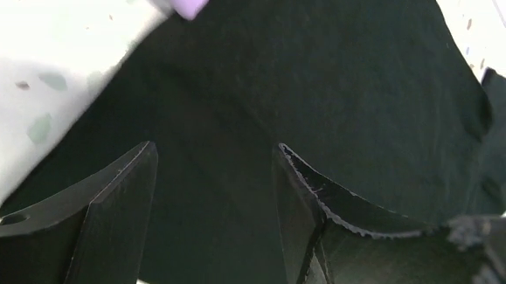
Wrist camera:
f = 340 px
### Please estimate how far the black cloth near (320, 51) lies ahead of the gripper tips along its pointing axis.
12.8 centimeters

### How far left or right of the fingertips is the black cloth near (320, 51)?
Right: 8.0 centimeters

